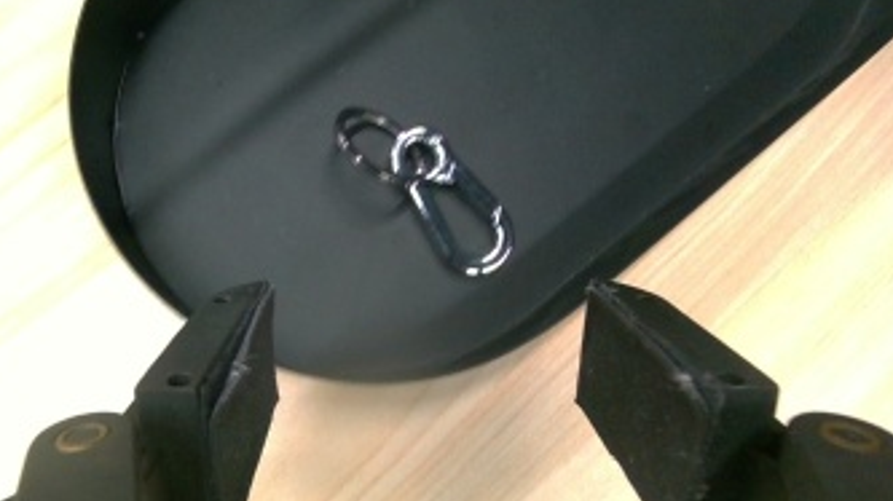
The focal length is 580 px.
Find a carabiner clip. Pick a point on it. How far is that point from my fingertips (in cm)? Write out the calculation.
Where the fingertips would meet: pixel (422, 325), depth ~ 11.4 cm
Carabiner clip: pixel (425, 170), depth ~ 17.9 cm
Forward = object depth - fingertip depth = 17.9 - 11.4 = 6.5 cm
Right of the fingertips ~ 0.6 cm
Down from the fingertips ~ -4.3 cm
Distance = sqrt(forward**2 + right**2 + down**2) = sqrt(6.5**2 + 0.6**2 + (-4.3)**2) = 7.8 cm
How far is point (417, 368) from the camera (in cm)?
17.0
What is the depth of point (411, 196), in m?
0.178
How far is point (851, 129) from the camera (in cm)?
19.8
